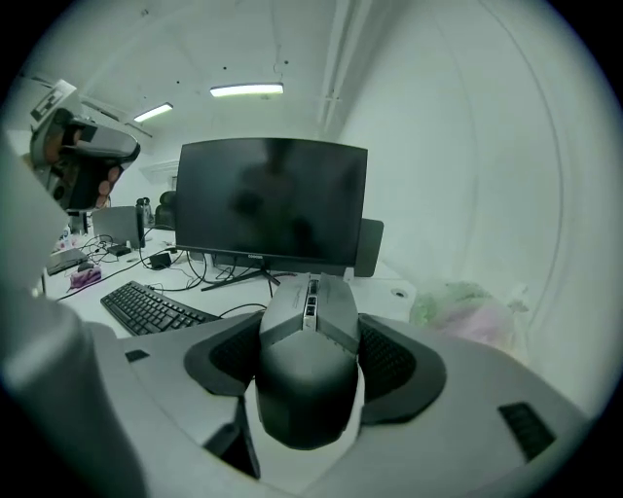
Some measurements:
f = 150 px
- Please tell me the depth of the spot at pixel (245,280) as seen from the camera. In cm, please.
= 50.5
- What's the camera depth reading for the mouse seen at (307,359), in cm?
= 7.3
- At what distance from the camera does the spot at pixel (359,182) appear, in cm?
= 40.5
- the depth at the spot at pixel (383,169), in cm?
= 100.4
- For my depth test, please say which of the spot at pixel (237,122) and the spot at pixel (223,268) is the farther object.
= spot at pixel (237,122)
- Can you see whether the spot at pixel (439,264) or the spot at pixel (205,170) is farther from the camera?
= spot at pixel (439,264)
